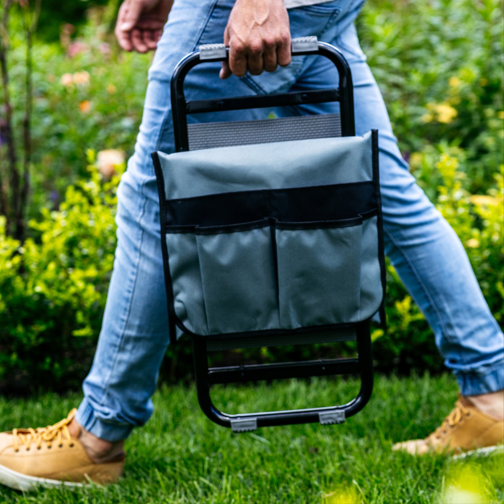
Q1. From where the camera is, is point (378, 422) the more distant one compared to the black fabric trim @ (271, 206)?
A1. yes

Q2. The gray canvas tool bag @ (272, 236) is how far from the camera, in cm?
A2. about 131.4 cm

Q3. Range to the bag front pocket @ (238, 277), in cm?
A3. about 131.2 cm

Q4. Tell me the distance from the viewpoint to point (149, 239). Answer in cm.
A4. about 148.3 cm

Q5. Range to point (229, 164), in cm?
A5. about 130.1 cm

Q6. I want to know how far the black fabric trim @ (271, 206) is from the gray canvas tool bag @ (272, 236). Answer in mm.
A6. about 43 mm

